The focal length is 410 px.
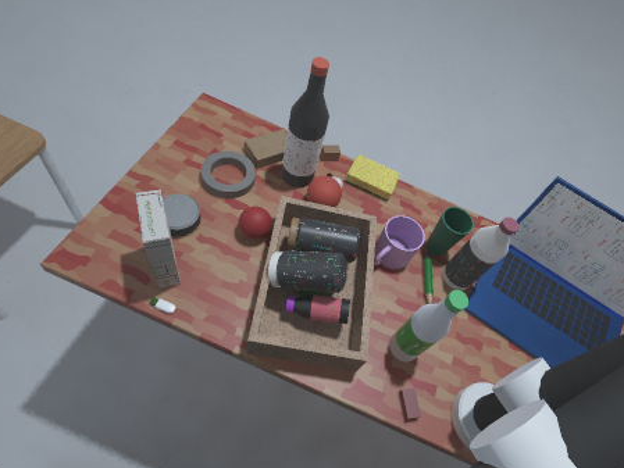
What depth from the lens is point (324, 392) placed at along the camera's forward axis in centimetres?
71.9

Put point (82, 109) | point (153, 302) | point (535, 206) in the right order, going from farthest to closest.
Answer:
point (82, 109) > point (535, 206) > point (153, 302)

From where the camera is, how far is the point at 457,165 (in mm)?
2103

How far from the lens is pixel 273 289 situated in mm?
803

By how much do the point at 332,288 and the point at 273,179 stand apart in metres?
0.35

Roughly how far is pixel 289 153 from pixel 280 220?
0.16 meters

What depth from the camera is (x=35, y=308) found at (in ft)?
4.62

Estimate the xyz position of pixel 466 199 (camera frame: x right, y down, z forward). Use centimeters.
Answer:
(75.7, -17.0, 198.9)

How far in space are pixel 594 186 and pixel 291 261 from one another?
2.20 meters

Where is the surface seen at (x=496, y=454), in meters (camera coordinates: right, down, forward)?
(0.172, 0.206, 0.373)

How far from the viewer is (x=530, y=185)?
2.12 meters

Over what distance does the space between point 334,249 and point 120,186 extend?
0.46 meters

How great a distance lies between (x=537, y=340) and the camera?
826 millimetres

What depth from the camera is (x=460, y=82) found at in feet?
8.17

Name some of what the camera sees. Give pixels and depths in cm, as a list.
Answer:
- bottle [427,327]: 64.8 cm
- ball [255,222]: 80.7 cm
- block [409,403]: 71.4 cm
- jar [323,238]: 78.1 cm

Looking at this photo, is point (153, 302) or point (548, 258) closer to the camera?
point (153, 302)

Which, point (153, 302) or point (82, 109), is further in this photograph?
point (82, 109)

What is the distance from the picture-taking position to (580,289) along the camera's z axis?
0.90m
